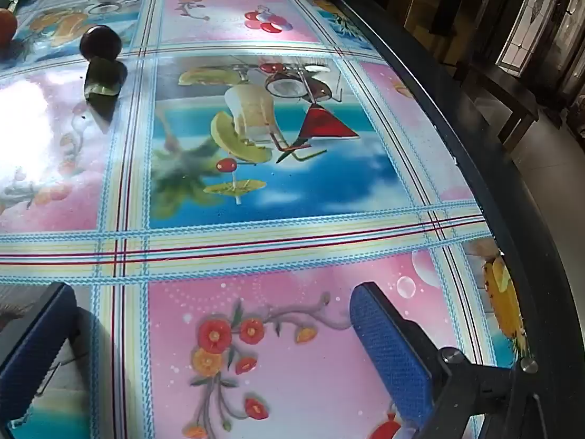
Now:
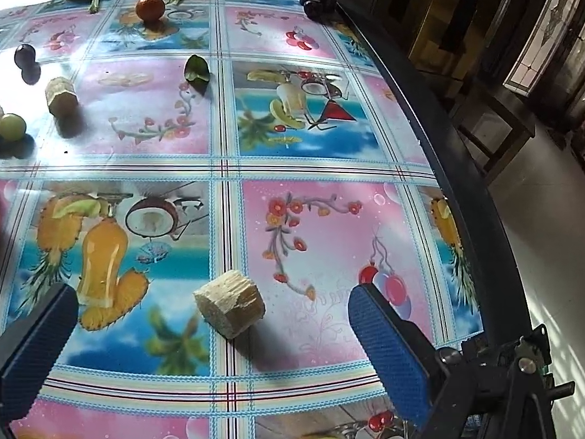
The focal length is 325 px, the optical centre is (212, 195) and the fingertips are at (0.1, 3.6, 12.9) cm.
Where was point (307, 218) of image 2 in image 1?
[272, 352]
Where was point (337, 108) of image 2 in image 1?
[325, 117]
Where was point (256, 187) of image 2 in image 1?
[174, 295]
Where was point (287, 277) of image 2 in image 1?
out of view
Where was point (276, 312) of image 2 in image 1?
out of view
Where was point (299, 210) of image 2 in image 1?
[257, 335]
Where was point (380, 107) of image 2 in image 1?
[391, 109]
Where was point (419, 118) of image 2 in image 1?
[450, 121]
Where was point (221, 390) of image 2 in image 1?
out of view
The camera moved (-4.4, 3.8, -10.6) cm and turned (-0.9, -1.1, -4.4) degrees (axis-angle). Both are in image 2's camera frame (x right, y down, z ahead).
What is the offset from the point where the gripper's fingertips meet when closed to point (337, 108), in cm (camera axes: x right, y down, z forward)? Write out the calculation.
In image 1: (325, 117)
Lens distortion: too large to triangulate
Depth by eye ~ 27.4 cm
Right of the camera ~ 11.4 cm
Down from the camera ~ -7.9 cm
Offset = (right, down, depth) - fingertips = (11.4, -7.9, 27.4) - (0.1, 3.6, 12.9) = (11.3, -11.5, 14.5) cm
Between the fingers? no
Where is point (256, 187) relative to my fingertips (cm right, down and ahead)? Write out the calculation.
In image 1: (174, 295)
Lens distortion: small
With the camera's turn undone = (174, 295) rotated by (0.9, 1.1, 4.4) degrees = (173, 286)
Disparity in y = 286 - 187 = 99 px
Pixels from centre = 286 - 195 = 91 px
Depth = (focal length * move down - pixels from centre * move ahead) / disparity = (325 * 3.8 - 91 * (-10.6)) / 99 = (1235 - (-964.6)) / 99 = 2199.6 / 99 = 22.2 cm
Right of the camera = (x - centre x) * depth / focal length = (256 - 212) * 22.2 / 325 = 3.0 cm
Down from the camera = (y - centre y) * depth / focal length = (187 - 195) * 22.2 / 325 = -0.5 cm
Offset = (right, down, depth) - fingertips = (3.0, -0.5, 22.2) - (0.1, 3.6, 12.9) = (2.9, -4.1, 9.3) cm
Between the fingers? no
